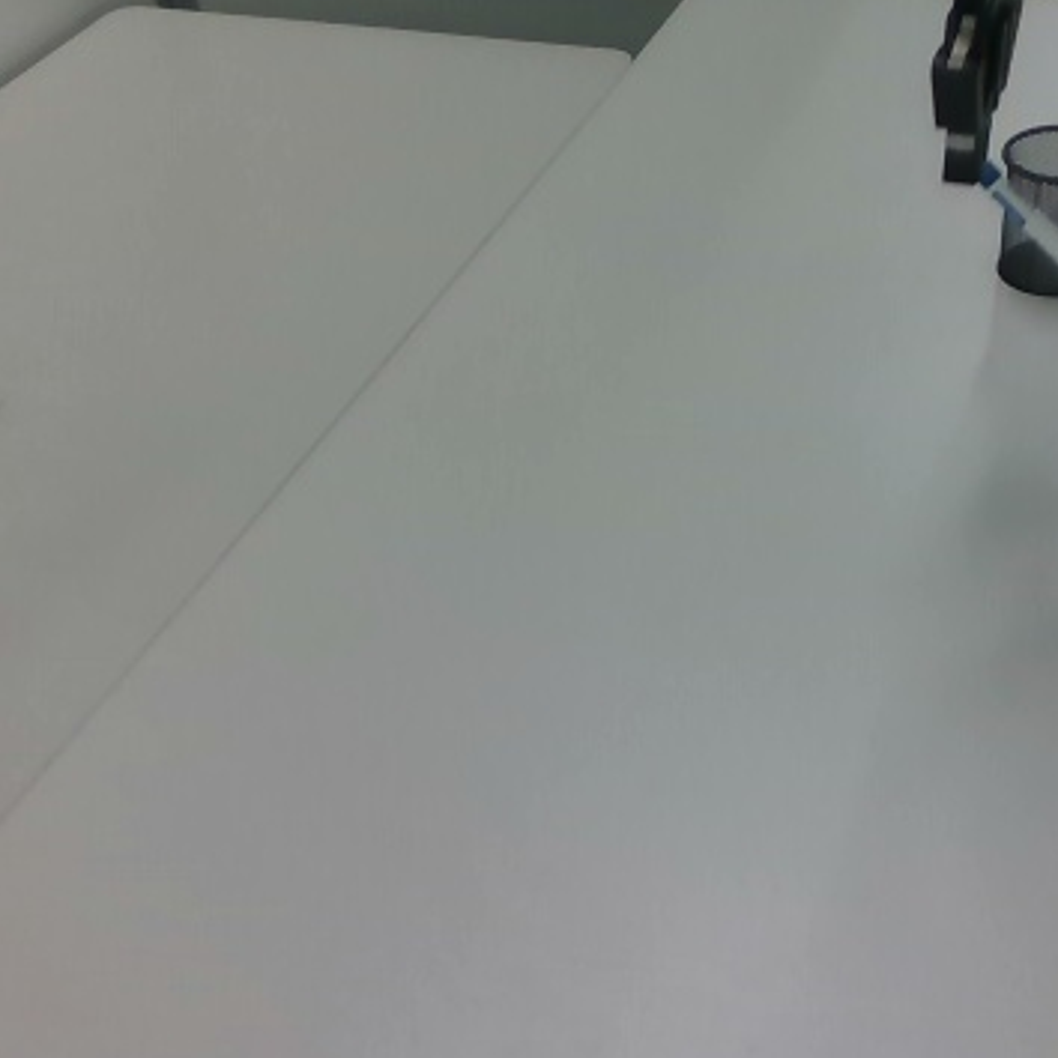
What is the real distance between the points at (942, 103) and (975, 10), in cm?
5.5
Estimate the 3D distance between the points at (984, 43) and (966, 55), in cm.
2.0
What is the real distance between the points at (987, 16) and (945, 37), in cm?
3.7
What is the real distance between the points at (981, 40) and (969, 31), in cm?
0.9
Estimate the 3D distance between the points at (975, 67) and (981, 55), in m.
0.030
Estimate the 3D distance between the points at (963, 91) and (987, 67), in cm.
3.7
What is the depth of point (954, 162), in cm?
111.1
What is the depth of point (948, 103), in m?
1.062
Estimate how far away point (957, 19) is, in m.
1.047
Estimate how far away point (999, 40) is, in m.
1.063
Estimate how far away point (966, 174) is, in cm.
111.1
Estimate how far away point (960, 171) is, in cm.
111.4
